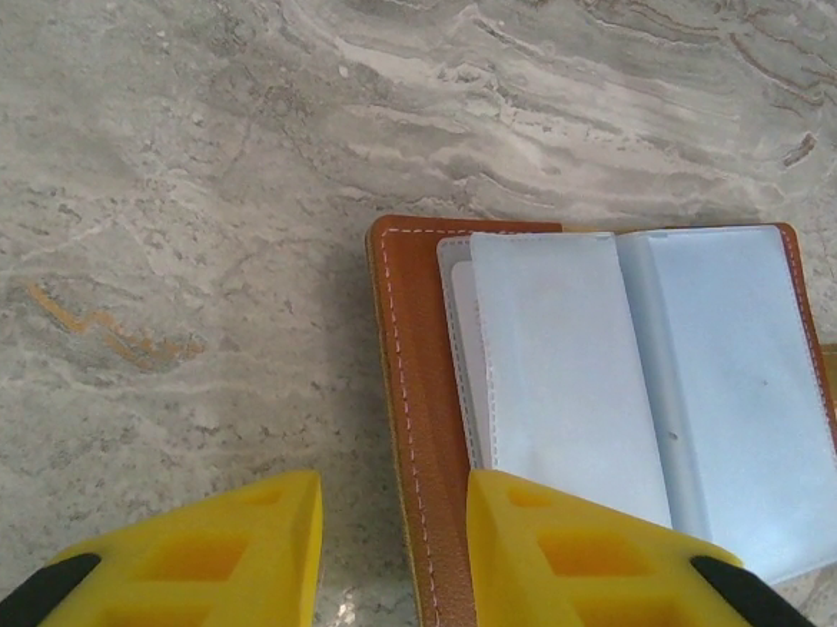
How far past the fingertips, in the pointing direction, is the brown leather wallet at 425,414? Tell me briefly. I'd say 2.1 cm.
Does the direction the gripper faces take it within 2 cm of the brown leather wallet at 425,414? Yep.
